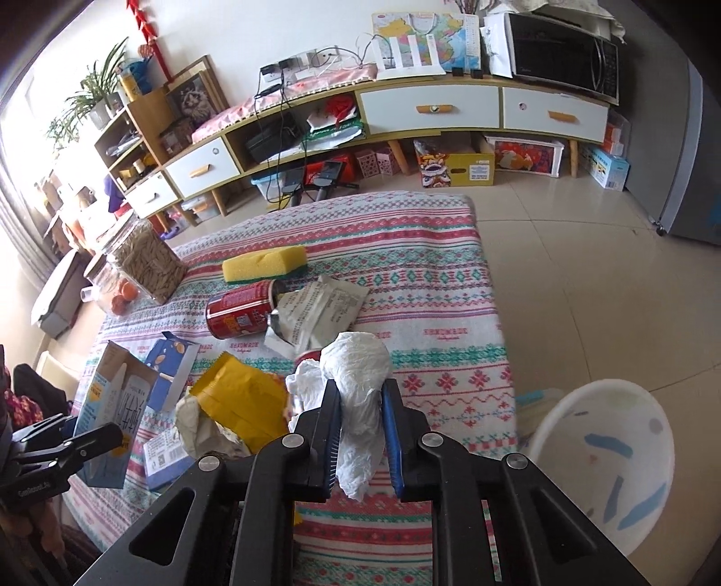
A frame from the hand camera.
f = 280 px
range to the spot at [226, 217]: 1.170 m
larger camera distance the spot at [595, 256] or the spot at [181, 372]: The spot at [595, 256]
the spot at [312, 335] vs the spot at [457, 230] farther: The spot at [457, 230]
